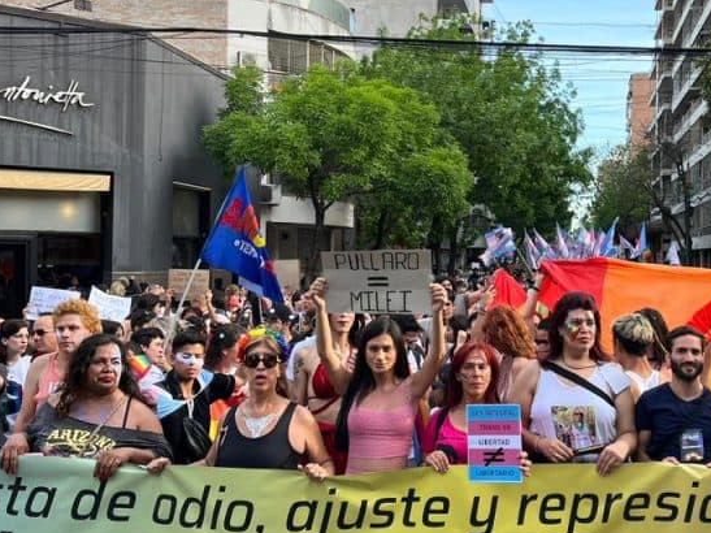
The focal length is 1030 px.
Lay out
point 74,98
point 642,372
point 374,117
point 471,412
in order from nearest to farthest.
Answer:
point 471,412, point 642,372, point 74,98, point 374,117

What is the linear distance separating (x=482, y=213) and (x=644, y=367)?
40.4 metres

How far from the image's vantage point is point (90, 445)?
4975 mm

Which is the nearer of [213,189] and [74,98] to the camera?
[74,98]

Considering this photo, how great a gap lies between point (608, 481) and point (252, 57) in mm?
30839

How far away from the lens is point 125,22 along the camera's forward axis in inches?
1271

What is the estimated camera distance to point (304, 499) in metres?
4.71

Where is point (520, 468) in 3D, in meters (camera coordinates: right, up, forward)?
(0.73, -0.89, 4.50)

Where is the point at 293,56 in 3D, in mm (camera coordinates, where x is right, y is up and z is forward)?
(-2148, 7341, 36146)

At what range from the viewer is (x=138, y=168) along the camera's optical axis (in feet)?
81.4

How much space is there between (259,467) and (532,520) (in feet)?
4.14

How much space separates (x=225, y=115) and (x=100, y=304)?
65.6 feet

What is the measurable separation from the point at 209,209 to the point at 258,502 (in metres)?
25.5

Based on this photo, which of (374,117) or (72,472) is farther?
(374,117)

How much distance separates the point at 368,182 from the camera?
1152 inches

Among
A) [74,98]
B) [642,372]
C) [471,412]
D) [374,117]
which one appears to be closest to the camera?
[471,412]

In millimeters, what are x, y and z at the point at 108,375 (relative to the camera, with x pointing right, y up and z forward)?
(-1127, -497, 4932)

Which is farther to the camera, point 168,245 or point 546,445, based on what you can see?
point 168,245

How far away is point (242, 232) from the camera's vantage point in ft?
33.5

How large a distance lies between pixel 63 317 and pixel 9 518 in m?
1.22

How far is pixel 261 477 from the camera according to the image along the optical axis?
4744mm

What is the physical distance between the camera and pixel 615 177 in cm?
6866

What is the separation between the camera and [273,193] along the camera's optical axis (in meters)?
33.6
